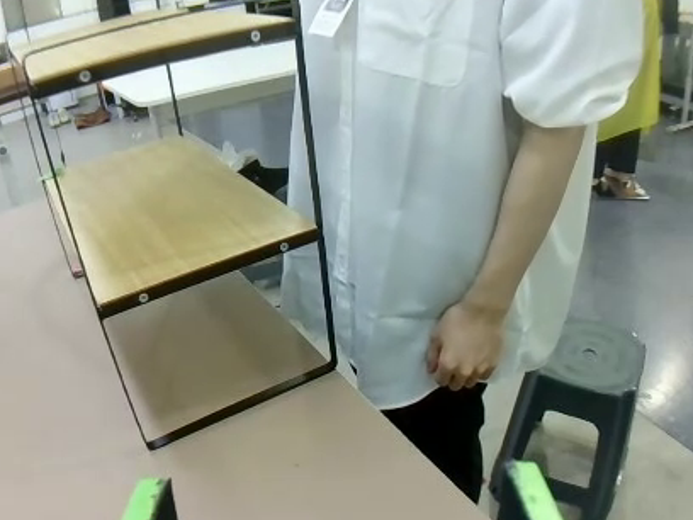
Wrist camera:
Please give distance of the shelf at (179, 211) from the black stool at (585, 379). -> 0.95 m
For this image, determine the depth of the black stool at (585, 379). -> 1.21 m
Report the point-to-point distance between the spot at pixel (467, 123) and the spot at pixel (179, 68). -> 1.87 m
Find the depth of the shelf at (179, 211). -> 0.59 m
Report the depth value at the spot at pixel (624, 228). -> 2.56 m
